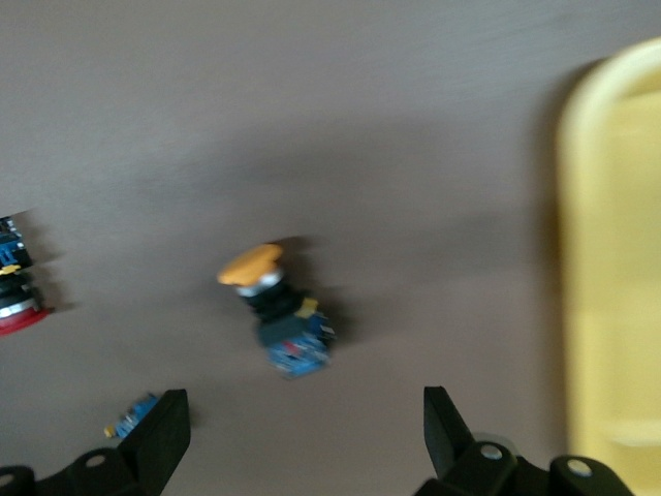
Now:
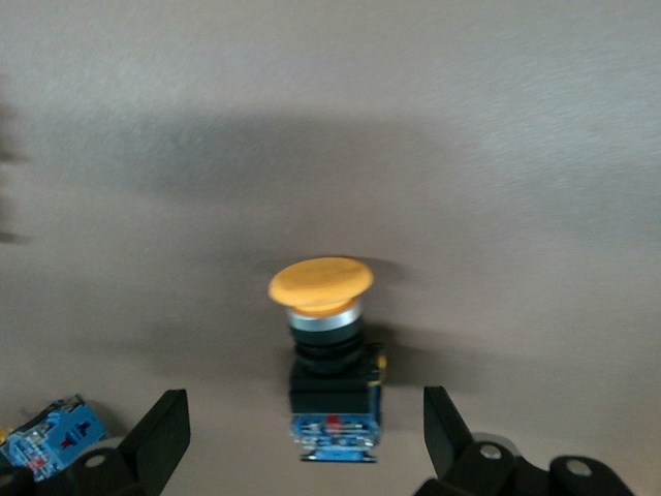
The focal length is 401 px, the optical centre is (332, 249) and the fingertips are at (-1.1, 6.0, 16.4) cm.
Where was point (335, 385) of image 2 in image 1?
[282, 324]
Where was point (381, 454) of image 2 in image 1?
[335, 361]
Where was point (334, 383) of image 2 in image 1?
[281, 323]
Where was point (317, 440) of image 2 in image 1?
[290, 364]
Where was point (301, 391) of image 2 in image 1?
[264, 334]
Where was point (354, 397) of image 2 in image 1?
[296, 327]
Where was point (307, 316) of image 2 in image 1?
[247, 286]
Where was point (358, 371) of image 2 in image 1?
[293, 310]
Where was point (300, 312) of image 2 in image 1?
[242, 285]
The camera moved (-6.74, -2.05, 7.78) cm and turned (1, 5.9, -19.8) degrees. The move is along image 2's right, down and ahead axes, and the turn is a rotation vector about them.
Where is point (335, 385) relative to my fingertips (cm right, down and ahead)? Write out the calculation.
Match in image 1: (282, 324)
Lens distortion: small
With the camera's turn undone = (282, 324) rotated by (-1, -5.9, 19.8) degrees = (216, 304)
Parallax in x = 216 - 335 = -119 px
Pixels from centre = 216 - 332 = -116 px
Depth = (focal length · move right - pixels from centre · move ahead) / parallax = (401 · (-6.74) - (-116) · 7.78) / (-119) = (-2702.74 - (-902.48)) / (-119) = -1800.26 / (-119) = 15.1 cm
Right of the camera = (x - centre x) · depth / focal length = (335 - 332) · 15.1 / 401 = 0.1 cm
Down from the camera = (y - centre y) · depth / focal length = (385 - 249) · 15.1 / 401 = 5.1 cm
From the fingertips = (right, down, depth) - fingertips = (0.1, 5.1, 15.1) - (-1.1, 6.0, 16.4) = (1.2, -0.9, -1.3) cm
If I closed now, would that point be between the fingertips? yes
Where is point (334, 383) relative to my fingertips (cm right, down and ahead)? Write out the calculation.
Match in image 1: (281, 323)
Lens distortion: small
With the camera's turn undone = (281, 323) rotated by (-1, -5.9, 19.8) degrees = (215, 302)
Parallax in x = 215 - 334 = -119 px
Pixels from centre = 215 - 332 = -117 px
Depth = (focal length · move right - pixels from centre · move ahead) / parallax = (401 · (-6.74) - (-117) · 7.78) / (-119) = (-2702.74 - (-910.26)) / (-119) = -1792.48 / (-119) = 15.1 cm
Right of the camera = (x - centre x) · depth / focal length = (334 - 332) · 15.1 / 401 = 0.1 cm
Down from the camera = (y - centre y) · depth / focal length = (383 - 249) · 15.1 / 401 = 5.0 cm
From the fingertips = (right, down, depth) - fingertips = (0.1, 5.0, 15.1) - (-1.1, 6.0, 16.4) = (1.2, -1.0, -1.3) cm
If I closed now, would that point be between the fingertips? maybe
